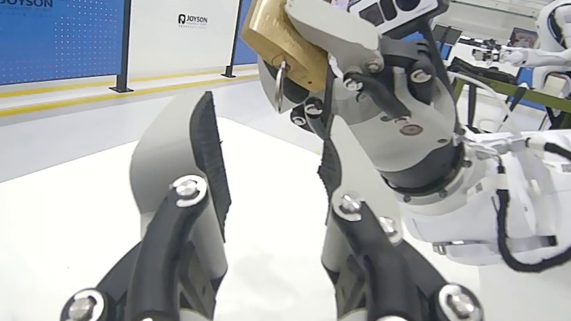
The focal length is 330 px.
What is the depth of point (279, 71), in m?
0.146
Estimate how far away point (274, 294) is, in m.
0.352
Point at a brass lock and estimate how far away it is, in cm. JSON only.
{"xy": [270, 34], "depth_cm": 13.5}
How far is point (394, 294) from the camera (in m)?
0.064
